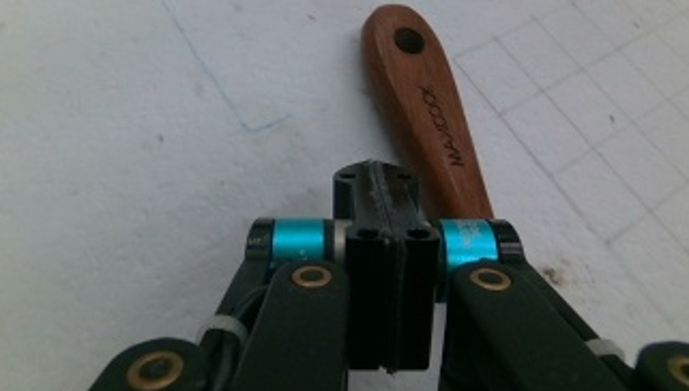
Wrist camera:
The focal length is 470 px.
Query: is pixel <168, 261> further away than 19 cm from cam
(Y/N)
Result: N
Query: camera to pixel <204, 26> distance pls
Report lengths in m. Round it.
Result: 0.14 m
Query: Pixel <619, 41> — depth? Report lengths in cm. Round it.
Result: 17 cm
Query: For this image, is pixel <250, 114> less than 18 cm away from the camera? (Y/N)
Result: Y
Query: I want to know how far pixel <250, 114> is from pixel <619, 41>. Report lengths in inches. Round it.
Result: 5 in
